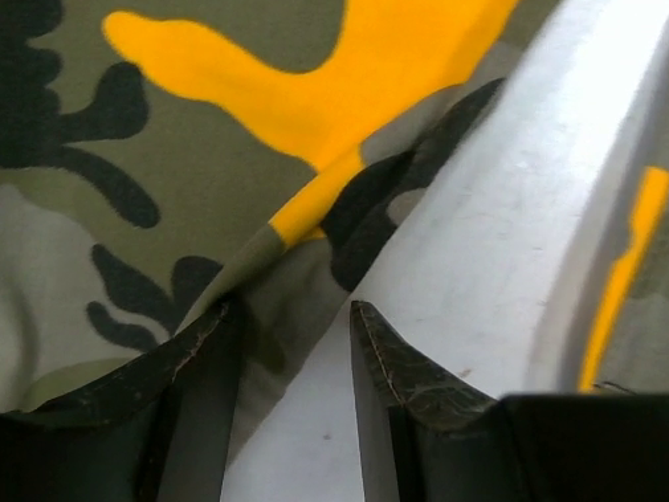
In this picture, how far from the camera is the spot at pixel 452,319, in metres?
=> 0.147 metres from the camera.
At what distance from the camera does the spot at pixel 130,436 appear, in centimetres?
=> Approximately 6.3 centimetres.
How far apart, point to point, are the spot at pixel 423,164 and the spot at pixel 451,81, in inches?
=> Roughly 0.8 inches.
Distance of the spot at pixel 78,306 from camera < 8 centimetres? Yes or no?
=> No.
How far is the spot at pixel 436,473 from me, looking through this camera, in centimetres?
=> The spot at pixel 436,473 sits about 5.0 centimetres away.
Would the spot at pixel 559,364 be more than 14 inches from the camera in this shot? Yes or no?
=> No.
